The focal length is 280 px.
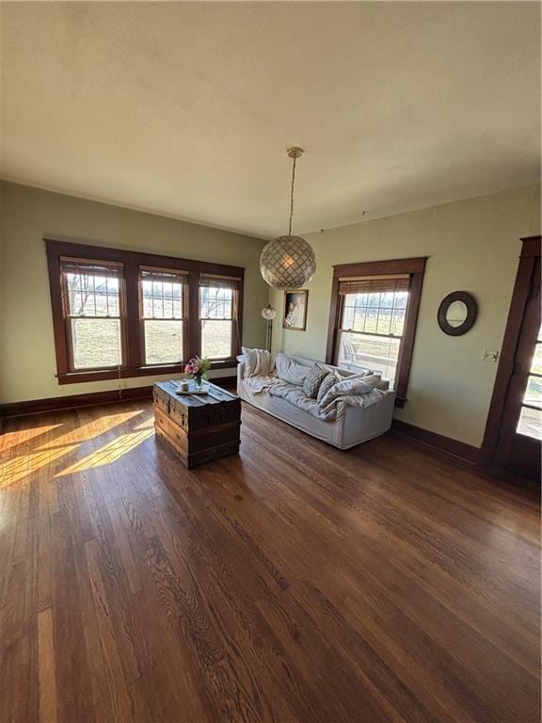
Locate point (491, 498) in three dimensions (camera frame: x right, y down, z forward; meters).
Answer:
(2.03, 1.26, 2.57)

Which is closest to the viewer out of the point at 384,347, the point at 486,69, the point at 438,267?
the point at 486,69

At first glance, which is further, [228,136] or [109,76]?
[228,136]

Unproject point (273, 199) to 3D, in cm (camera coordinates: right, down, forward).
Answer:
(3, -198, 340)

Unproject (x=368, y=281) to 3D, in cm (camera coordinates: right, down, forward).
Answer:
(142, -117, 406)

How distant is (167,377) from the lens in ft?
15.7

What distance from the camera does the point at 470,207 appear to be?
304 cm

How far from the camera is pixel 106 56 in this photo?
1522 millimetres

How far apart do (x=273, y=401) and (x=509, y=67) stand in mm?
3554

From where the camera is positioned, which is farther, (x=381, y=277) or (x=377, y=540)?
(x=381, y=277)

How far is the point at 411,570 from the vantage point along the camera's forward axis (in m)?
1.79

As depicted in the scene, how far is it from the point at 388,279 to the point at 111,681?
4.28m

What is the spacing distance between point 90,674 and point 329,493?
1830 millimetres

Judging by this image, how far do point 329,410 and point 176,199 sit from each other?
10.8ft

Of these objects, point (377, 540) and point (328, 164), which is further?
point (328, 164)

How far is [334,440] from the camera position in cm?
325

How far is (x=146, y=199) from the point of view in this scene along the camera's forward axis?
12.0ft

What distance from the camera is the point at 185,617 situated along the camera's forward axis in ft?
4.74

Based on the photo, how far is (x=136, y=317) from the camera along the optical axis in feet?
14.1

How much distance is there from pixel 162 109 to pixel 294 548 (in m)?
3.12

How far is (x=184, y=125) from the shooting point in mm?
2064

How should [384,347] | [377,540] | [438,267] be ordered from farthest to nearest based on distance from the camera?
[384,347] → [438,267] → [377,540]

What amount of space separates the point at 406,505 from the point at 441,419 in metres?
1.45
